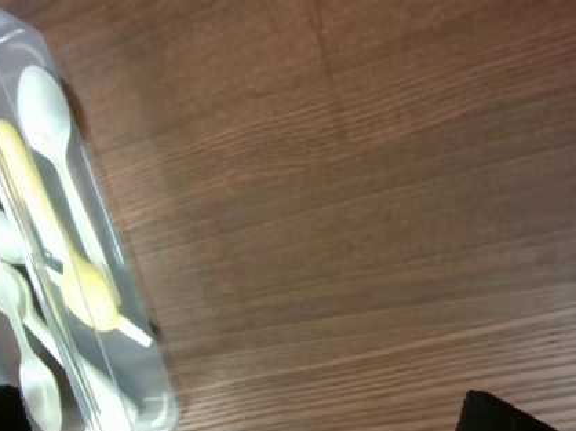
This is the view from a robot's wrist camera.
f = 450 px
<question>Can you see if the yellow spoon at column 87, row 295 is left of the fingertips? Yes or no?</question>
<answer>Yes.</answer>
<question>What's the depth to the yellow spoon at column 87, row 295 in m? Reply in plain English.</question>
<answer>From the lens, the yellow spoon at column 87, row 295 is about 0.295 m away.</answer>
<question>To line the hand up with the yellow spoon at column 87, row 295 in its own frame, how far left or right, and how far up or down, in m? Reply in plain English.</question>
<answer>The alignment correction needed for the yellow spoon at column 87, row 295 in the end effector's frame is 0.103 m left and 0.081 m down.</answer>
